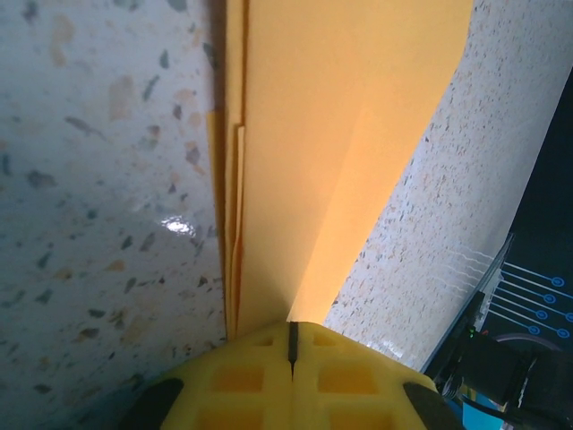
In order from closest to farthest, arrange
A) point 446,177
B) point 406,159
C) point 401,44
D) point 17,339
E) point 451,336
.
point 17,339, point 401,44, point 406,159, point 446,177, point 451,336

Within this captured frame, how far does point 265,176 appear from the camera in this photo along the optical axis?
0.067 meters

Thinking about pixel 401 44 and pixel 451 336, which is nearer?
pixel 401 44

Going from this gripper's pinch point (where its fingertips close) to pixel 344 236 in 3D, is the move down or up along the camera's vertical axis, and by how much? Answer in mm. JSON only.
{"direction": "up", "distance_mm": 28}

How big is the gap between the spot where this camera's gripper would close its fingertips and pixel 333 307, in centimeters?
2.7

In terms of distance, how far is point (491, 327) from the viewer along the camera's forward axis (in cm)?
69.2

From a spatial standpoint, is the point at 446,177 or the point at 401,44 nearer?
the point at 401,44

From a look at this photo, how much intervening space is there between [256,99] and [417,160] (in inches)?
3.52

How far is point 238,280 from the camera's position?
72mm

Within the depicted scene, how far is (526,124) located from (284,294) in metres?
0.330

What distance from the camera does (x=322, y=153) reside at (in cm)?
7.9

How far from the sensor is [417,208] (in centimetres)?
14.9

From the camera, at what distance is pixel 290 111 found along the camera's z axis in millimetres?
66

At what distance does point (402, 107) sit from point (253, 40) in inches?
2.42

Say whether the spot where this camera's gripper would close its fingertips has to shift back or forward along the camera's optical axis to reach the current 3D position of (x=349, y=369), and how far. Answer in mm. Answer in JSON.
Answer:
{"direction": "back", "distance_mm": 23}

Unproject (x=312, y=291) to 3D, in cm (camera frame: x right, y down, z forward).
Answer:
(0.7, 2.2, 9.9)

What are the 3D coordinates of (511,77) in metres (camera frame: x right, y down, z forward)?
(0.133, -0.081, 0.203)

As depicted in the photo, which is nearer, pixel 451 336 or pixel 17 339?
pixel 17 339

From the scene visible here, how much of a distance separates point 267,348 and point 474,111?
0.502 ft

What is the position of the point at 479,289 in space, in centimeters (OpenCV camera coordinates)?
(27.1, 10.6, 48.6)

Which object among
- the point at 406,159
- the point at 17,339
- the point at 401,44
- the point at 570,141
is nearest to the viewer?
the point at 17,339

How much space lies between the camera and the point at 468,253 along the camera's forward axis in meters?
0.302

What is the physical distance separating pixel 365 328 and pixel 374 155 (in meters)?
0.084

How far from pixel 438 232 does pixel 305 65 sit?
15.5 cm

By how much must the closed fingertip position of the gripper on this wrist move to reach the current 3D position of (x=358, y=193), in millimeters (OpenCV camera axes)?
(19, -40, 6)

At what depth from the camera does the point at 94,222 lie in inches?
1.81

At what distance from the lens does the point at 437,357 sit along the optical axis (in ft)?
1.201
